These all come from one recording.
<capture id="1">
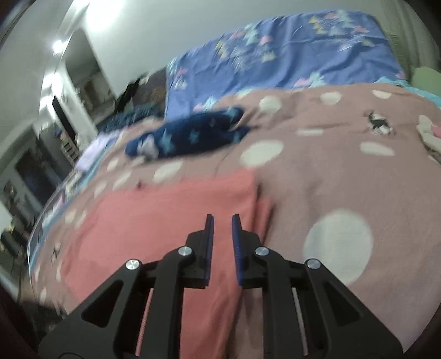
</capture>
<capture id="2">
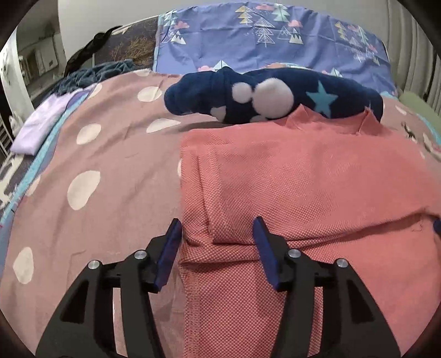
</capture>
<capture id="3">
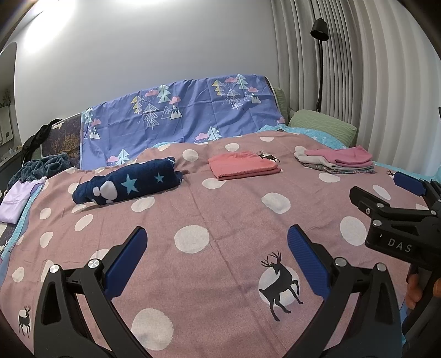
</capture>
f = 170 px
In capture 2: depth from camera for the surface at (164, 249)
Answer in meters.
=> 0.078m
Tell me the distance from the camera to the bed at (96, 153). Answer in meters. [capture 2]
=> 0.230m
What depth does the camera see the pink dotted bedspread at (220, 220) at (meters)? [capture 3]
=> 0.339m
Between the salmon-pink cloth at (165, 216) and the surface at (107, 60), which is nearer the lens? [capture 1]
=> the salmon-pink cloth at (165, 216)
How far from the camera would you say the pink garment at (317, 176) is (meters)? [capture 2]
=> 0.128m
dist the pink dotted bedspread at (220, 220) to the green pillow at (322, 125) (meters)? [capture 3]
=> 0.981m
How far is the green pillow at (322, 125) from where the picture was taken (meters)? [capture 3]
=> 0.919m
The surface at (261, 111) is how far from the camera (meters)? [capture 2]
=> 0.219m
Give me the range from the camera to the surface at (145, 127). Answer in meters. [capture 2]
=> 0.284m
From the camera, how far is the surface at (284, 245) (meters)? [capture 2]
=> 0.078m
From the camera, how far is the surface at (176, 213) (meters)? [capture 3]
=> 0.368m
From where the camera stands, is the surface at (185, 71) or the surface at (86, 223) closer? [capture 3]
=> the surface at (86, 223)
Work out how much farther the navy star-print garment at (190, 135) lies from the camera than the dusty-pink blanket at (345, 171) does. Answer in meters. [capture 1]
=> 0.183m
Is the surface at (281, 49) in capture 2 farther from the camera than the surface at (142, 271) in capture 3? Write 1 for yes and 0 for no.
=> 1
